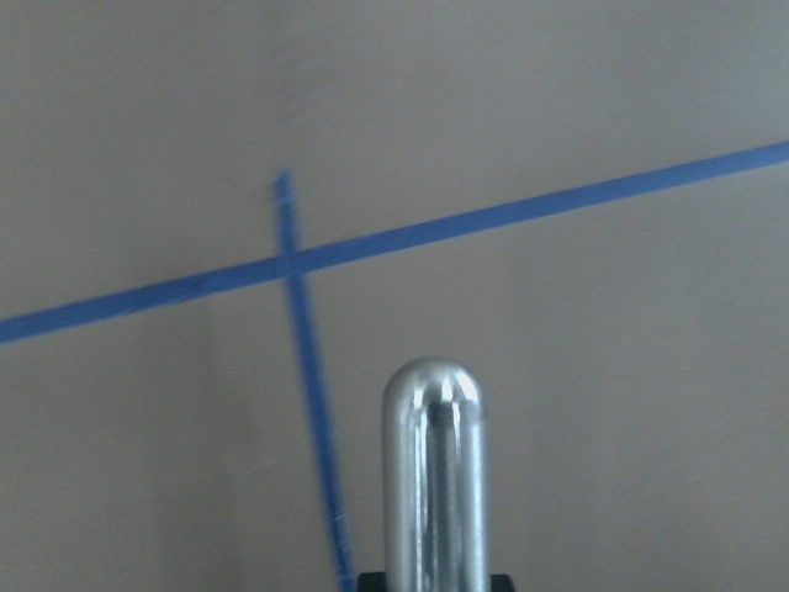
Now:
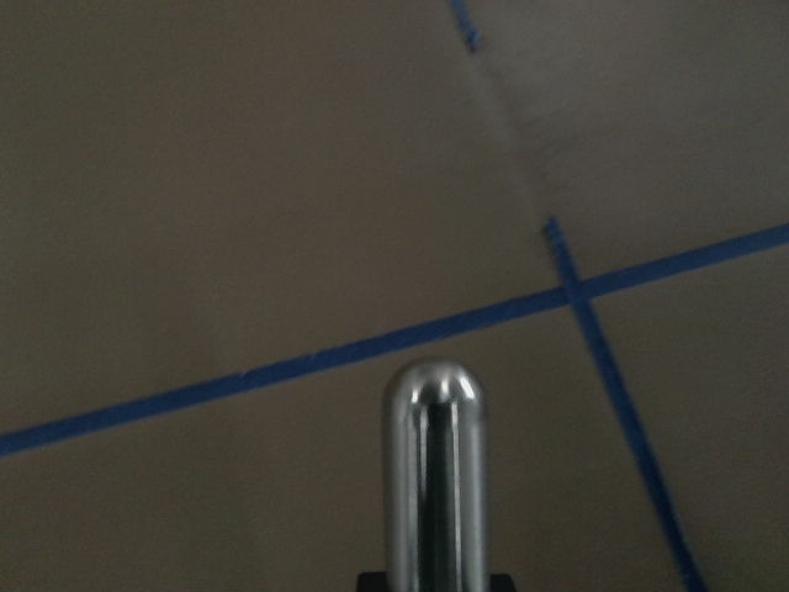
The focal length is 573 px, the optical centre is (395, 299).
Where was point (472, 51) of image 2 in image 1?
out of view
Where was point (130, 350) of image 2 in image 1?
out of view
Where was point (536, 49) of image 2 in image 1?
out of view
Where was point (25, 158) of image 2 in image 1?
out of view
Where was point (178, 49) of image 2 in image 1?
out of view
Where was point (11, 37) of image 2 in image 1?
out of view
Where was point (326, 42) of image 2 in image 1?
out of view
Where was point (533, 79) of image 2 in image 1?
out of view
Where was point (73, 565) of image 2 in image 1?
out of view
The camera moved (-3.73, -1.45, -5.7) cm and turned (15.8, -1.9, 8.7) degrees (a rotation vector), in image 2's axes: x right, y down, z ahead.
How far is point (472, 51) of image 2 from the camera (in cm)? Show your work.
Same point in image 1: out of view, so can't triangulate
Depth by eye: about 35.7 cm
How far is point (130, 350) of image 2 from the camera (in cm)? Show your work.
Same point in image 1: out of view, so can't triangulate
Depth by eye: about 29.1 cm
